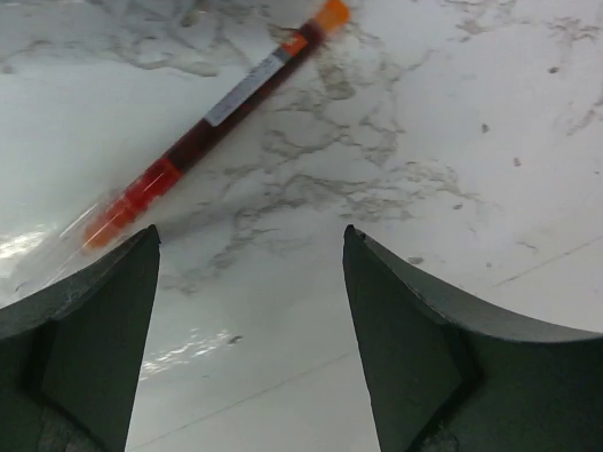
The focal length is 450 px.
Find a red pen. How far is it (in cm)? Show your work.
Position in the image: (278, 65)
Endpoints: (85, 247), (344, 5)
Span in the image = √((344 - 85)² + (247 - 5)²) = 354 px
Real span ≈ 11.9 cm
Distance from the camera = focal length · real span / span in the image = 450 · 11.9 / 354 = 15.1 cm
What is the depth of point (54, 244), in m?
0.146
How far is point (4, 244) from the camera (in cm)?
14.2
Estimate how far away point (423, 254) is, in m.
0.183
